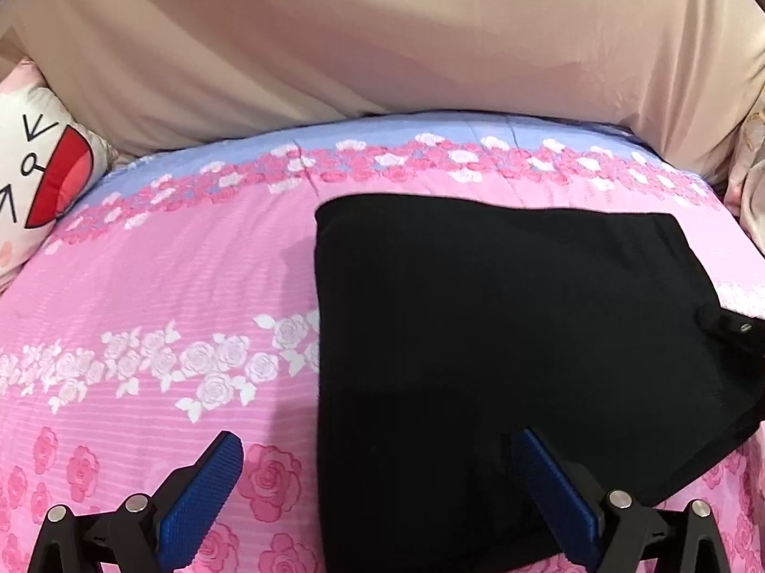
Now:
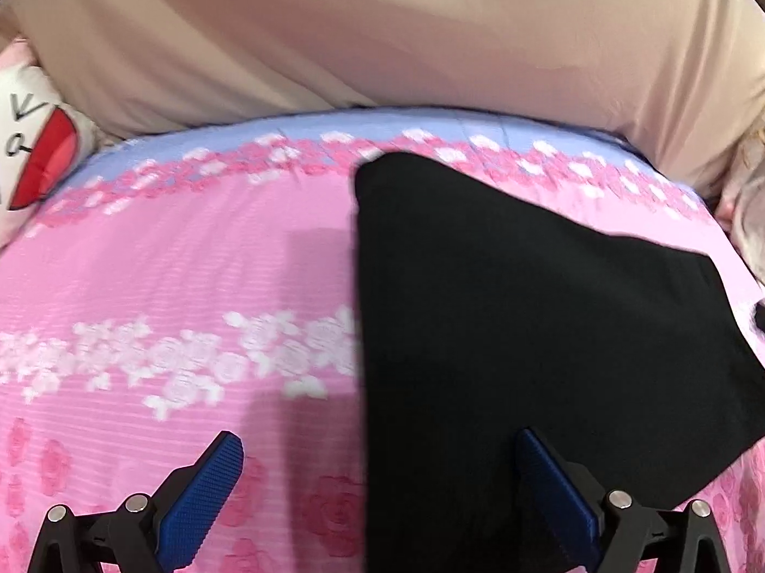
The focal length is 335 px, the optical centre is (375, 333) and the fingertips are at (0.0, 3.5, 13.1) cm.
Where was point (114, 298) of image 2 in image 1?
[140, 307]
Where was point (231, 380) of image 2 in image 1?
[264, 379]
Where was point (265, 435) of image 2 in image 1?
[300, 430]
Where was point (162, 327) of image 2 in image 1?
[191, 332]
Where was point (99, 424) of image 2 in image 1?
[130, 428]
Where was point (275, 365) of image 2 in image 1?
[308, 363]
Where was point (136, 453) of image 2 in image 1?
[169, 454]
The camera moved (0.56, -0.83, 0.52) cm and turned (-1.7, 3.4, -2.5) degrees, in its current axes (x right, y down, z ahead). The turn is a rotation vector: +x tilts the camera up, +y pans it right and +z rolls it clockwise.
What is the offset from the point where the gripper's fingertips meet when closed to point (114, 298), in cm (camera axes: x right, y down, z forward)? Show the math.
Match in image 1: (140, 307)
Lens distortion: too large to triangulate
Depth by eye ≈ 20.1 cm
Right of the camera ≈ -20.3 cm
Down from the camera ≈ -2.7 cm
Offset = (right, down, depth) − fingertips = (-20.3, -2.7, 20.1) − (0.0, 3.5, 13.1) = (-20.3, -6.2, 7.0) cm
If I closed now, would that point be between the fingertips? no
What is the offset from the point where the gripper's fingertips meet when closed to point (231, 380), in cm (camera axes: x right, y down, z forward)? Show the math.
Match in image 1: (264, 379)
Lens distortion: too large to triangulate
Depth by eye ≈ 16.9 cm
Right of the camera ≈ -7.8 cm
Down from the camera ≈ 2.6 cm
Offset = (right, down, depth) − fingertips = (-7.8, 2.6, 16.9) − (0.0, 3.5, 13.1) = (-7.8, -0.9, 3.8) cm
If I closed now, would that point be between the fingertips? no
